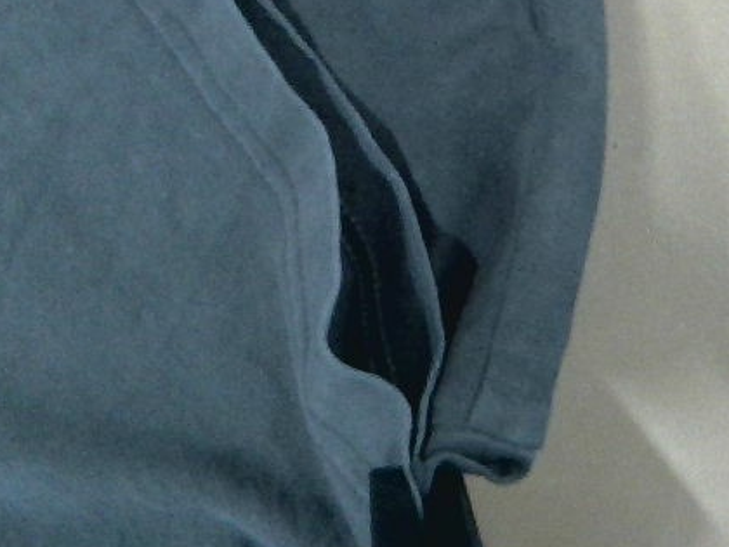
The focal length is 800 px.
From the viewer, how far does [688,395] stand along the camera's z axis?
0.176 m

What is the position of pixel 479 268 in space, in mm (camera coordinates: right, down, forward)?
(25, -1, 173)

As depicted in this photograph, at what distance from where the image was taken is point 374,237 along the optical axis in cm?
18.0

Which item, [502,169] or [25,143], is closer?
[502,169]

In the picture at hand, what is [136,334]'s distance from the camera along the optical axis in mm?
195

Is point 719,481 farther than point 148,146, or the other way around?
point 148,146

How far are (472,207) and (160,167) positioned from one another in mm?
78

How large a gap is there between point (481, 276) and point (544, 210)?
0.063 feet

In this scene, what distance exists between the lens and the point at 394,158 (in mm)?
182

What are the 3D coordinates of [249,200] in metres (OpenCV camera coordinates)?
(-0.028, -0.018, 0.192)

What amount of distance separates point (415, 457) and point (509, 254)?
46 mm

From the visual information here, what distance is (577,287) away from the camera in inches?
6.62

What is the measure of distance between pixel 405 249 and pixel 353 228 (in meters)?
0.013

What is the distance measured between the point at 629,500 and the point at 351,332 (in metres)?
0.071

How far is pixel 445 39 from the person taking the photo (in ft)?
0.599

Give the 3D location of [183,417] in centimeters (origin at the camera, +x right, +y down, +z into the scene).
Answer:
(-4.3, 3.4, 19.1)

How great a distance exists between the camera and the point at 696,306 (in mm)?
176

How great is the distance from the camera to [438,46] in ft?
0.600

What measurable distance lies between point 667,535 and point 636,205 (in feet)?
0.235

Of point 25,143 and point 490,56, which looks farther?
point 25,143

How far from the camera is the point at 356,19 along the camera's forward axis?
18.8 cm
